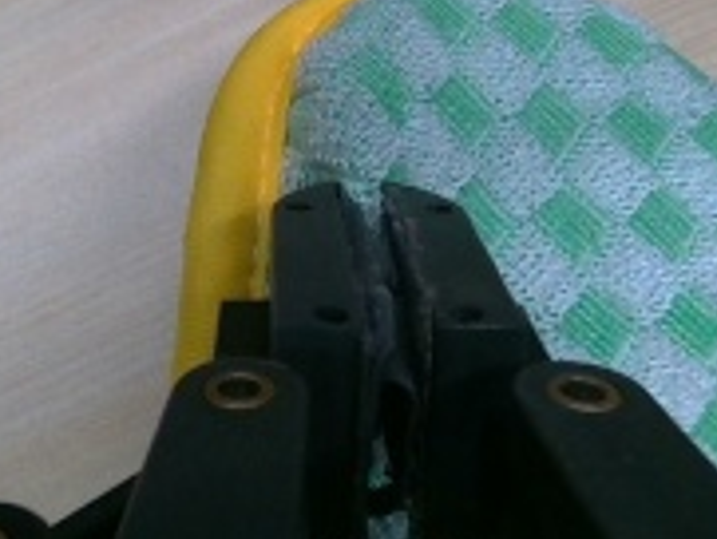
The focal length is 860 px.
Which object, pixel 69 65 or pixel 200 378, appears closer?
pixel 200 378

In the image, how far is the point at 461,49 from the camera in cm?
15.2

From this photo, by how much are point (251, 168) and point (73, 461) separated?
60 millimetres

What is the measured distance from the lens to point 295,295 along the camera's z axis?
8.6cm

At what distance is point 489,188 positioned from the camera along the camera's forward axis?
0.138m

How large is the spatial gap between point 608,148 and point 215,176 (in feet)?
0.214

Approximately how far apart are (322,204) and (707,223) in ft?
0.224

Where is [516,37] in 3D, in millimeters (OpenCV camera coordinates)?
(28, -42, 155)

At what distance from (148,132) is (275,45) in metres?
0.031

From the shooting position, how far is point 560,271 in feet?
0.434

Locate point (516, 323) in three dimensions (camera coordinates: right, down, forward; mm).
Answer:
(15, 5, 83)

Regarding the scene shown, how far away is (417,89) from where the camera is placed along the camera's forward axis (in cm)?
14.5

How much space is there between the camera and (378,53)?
148 millimetres

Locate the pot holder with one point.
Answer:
(608, 196)

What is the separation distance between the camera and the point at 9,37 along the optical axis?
165mm

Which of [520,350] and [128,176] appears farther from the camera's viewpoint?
[128,176]

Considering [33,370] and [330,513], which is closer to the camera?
[330,513]

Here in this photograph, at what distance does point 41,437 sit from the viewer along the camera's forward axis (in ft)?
0.480
